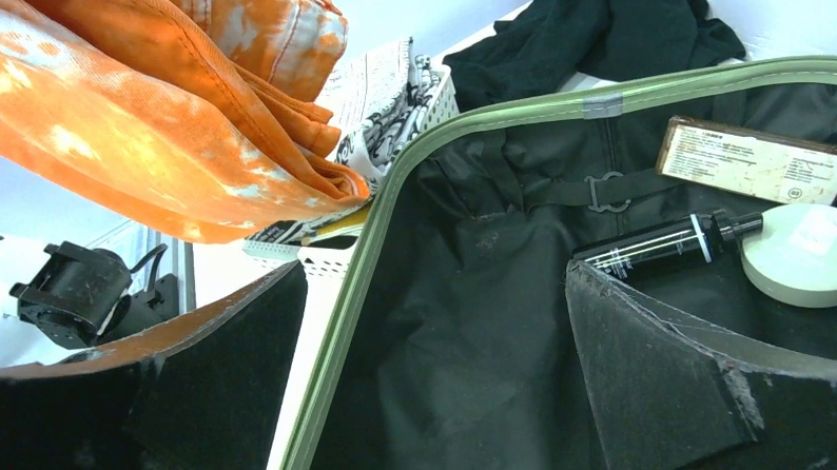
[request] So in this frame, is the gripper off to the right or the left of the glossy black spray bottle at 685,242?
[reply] left
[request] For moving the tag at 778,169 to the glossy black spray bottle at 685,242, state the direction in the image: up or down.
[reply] down
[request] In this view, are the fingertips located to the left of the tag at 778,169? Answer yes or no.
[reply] yes
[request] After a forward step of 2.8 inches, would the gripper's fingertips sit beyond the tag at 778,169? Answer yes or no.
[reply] no
